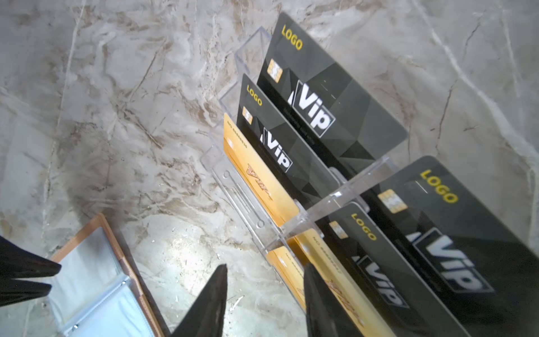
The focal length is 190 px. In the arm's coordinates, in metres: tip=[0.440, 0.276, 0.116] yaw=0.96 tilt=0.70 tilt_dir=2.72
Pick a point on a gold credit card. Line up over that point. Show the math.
Gold credit card: pixel (274, 198)
Going straight down, the gripper lands at: (278, 252)
Error right in the image ≈ 0.000 m
Error up in the image ≈ 0.039 m
Image right, in the arm's axes = (cos(yaw), sin(yaw)) = (cos(0.96), sin(0.96)) = (0.574, 0.819)
Image up, in the arm's axes = (-sin(yaw), cos(yaw)) = (-0.819, 0.574)
Move = error right × image right + error up × image up = 0.000 × (0.574, 0.819) + 0.039 × (-0.819, 0.574) = (-0.032, 0.022) m
Target = tip + move = (0.440, 0.276) + (-0.032, 0.022) = (0.408, 0.298) m
Length of the move = √((-0.032)² + 0.022²) = 0.039 m
Lined up before moving (within 0.02 m)? 0.039 ≥ 0.02, so no
